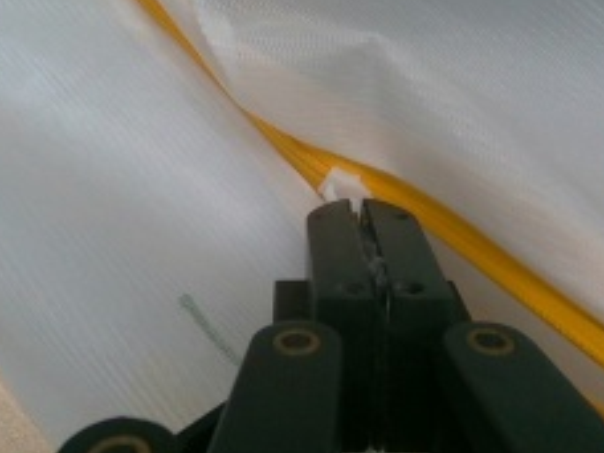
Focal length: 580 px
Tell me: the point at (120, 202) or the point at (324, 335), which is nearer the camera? the point at (324, 335)
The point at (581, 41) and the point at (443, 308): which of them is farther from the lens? the point at (581, 41)
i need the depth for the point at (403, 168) approximately 0.10 m
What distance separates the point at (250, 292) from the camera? approximately 0.10 m
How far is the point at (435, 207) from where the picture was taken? approximately 0.10 m
